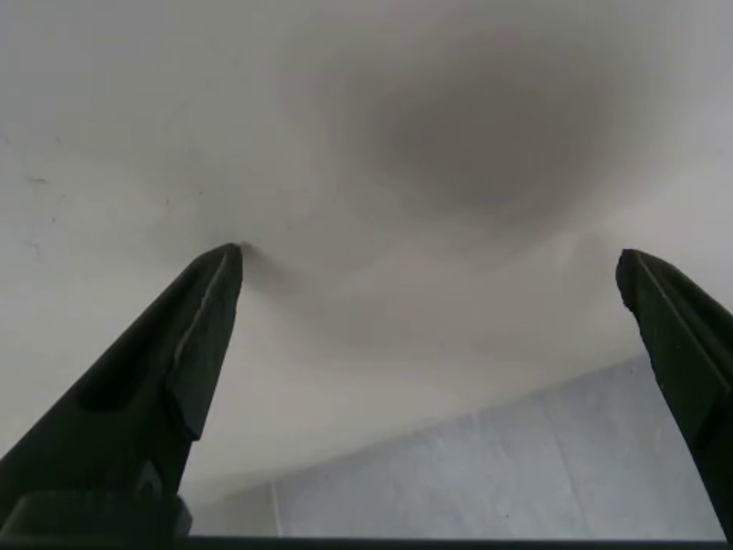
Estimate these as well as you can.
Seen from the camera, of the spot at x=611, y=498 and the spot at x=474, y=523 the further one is the spot at x=474, y=523.
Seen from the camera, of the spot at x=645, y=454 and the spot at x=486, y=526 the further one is the spot at x=486, y=526.
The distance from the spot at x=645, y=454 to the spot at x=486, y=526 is 21.4 centimetres.
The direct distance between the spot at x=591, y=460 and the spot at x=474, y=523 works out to 17.5 centimetres.
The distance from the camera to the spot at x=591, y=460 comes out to 53.6 centimetres.
